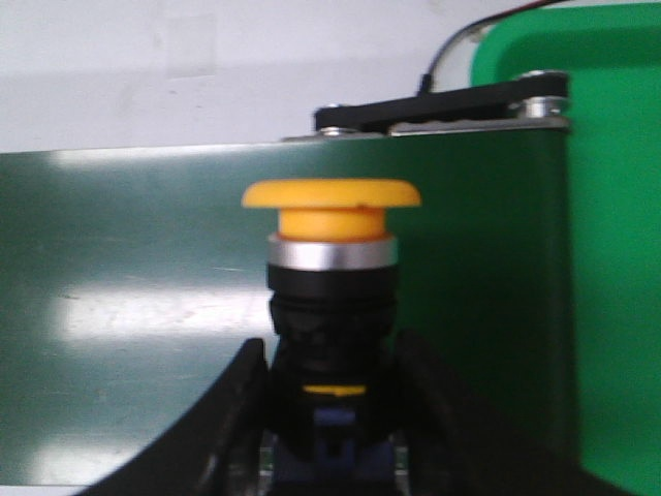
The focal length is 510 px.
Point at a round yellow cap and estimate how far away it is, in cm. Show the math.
Location: (338, 211)
Endpoints: (331, 179), (331, 241)
Size in the image = 241 - 179 = 62 px
Real size ≈ 1.2 cm
Depth = focal length · real size / size in the image = 510 · 1.2 / 62 = 9.9 cm
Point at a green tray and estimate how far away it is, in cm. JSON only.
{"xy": [606, 45], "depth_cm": 28.3}
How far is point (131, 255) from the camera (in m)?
0.23
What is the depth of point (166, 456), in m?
0.07
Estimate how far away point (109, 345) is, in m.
0.23
